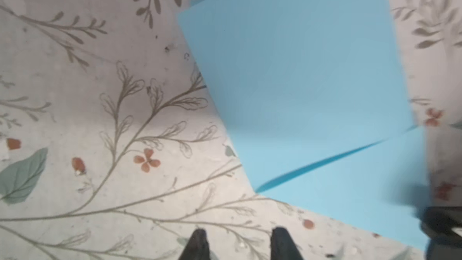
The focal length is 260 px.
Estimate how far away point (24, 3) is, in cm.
11.4
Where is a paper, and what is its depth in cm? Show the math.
Location: (291, 41)
Edges: (221, 118), (396, 43)
Size in the image = √((396 − 221)² + (118 − 43)²) = 190 px
True size ≈ 10.4 cm
Depth = focal length × true size / size in the image = 260 × 10.4 / 190 = 14.2 cm
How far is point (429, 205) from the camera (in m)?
0.170
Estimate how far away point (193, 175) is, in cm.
14.1
